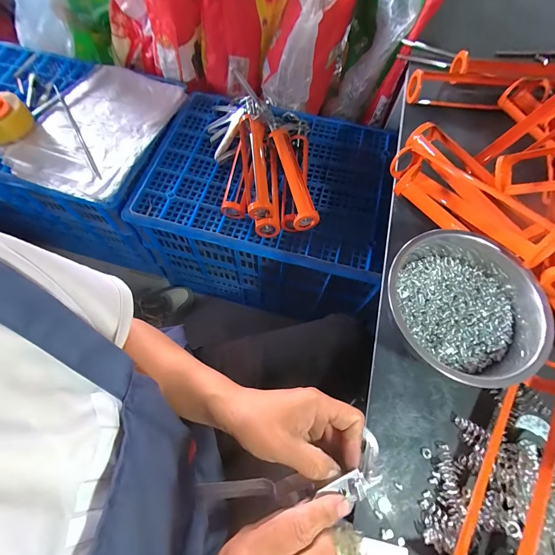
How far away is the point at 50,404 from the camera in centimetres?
18.9

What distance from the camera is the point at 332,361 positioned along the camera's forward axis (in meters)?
0.490

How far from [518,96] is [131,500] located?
2.732ft

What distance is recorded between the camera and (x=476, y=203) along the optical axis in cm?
45.1

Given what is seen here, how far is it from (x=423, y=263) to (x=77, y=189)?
0.750 metres

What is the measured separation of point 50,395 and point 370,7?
986 mm

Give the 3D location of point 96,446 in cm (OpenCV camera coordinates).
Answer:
(-12.4, 11.5, 20.6)

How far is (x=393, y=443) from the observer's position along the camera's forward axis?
35.3 centimetres

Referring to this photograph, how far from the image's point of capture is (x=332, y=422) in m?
0.253

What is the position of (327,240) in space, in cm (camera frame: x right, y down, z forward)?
(11.3, -8.5, 68.8)

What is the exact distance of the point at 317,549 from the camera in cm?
19.6

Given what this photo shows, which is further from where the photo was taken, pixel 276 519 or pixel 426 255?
pixel 426 255

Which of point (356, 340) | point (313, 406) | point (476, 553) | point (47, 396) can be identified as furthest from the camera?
point (356, 340)

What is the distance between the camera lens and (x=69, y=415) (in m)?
0.198

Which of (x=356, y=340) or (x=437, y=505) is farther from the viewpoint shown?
(x=356, y=340)

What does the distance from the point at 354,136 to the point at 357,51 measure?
21.1cm

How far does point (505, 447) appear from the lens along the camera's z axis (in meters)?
0.350

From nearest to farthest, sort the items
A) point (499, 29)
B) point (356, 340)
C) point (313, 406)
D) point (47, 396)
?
point (47, 396) → point (313, 406) → point (356, 340) → point (499, 29)

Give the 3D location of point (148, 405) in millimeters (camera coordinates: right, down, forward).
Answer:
(-112, 111, 262)

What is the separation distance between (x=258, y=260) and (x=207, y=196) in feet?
0.659

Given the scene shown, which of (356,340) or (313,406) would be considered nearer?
(313,406)

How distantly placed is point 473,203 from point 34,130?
1026 mm

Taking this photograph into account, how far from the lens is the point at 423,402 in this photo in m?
0.374
